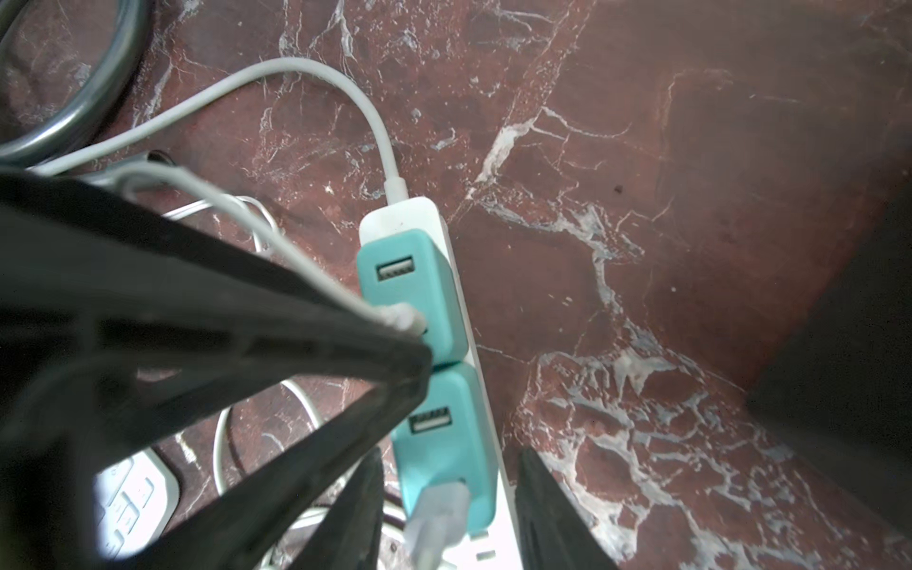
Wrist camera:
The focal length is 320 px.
Which lateral side of the fingertips, as seen in the photo, is the teal charger located at (403, 270) on?
Left.
Tell me: right or left, which direction moves the gripper away from the white power strip located at (489, 551)?
Left.
For the gripper to avoid the teal charger located at (403, 270), is the correct image-space direction down or up?
Down.
To reach the white power strip located at (489, 551), which vertical direction in the picture must the teal charger located at (403, 270) travel?
Down.
